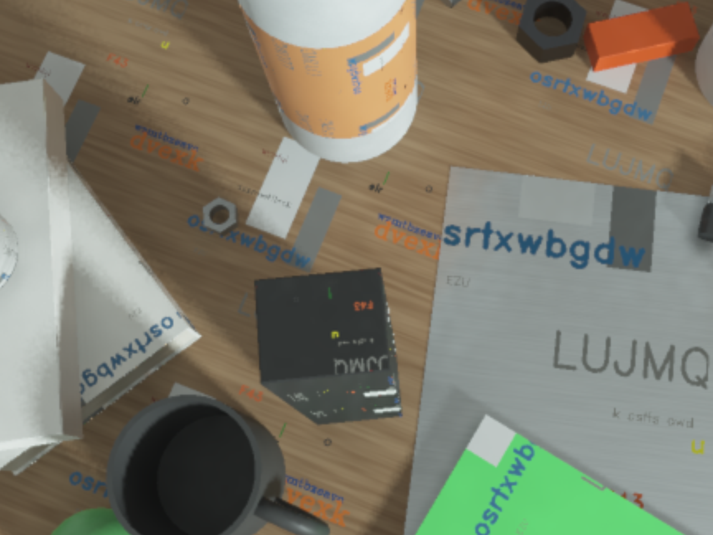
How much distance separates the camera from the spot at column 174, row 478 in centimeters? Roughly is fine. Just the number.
56
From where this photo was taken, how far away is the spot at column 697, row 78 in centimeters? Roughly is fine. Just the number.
60
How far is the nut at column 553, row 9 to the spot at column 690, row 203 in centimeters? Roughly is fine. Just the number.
15
